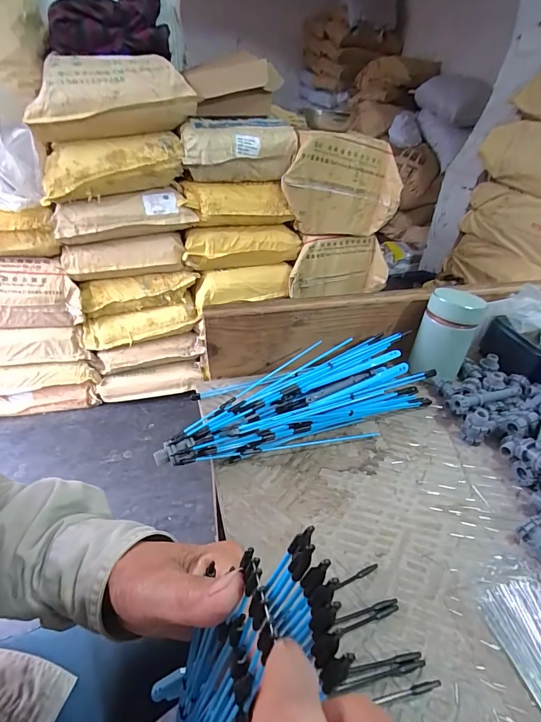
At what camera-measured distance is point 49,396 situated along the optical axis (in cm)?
140.4

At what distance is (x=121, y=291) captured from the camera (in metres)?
1.309

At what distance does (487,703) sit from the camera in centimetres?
23.4

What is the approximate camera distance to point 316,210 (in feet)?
4.310

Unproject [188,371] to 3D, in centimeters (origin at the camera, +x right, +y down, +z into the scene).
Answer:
(-33.6, 4.4, 152.1)

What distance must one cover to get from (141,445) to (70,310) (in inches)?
20.86

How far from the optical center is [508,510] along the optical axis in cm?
35.0

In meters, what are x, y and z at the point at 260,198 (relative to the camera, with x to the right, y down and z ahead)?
(-0.033, -0.563, 1.299)

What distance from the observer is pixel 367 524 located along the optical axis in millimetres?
328

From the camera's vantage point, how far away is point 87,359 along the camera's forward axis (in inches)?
53.74

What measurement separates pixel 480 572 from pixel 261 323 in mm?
315

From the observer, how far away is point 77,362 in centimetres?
135.6

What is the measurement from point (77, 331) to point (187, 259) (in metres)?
0.463

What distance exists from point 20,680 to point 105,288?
1.128 meters

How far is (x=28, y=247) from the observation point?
113.4 cm

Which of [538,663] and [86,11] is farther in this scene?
[86,11]

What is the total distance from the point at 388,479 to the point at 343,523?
0.071 metres

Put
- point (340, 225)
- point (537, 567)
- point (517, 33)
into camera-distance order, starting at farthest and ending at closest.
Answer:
point (517, 33) → point (340, 225) → point (537, 567)

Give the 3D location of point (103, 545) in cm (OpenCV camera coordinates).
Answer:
(-10.1, 11.2, 22.7)

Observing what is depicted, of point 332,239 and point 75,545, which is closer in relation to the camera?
point 75,545

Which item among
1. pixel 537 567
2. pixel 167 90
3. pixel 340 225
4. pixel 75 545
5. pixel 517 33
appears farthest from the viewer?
pixel 517 33

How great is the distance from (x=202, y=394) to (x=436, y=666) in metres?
0.321
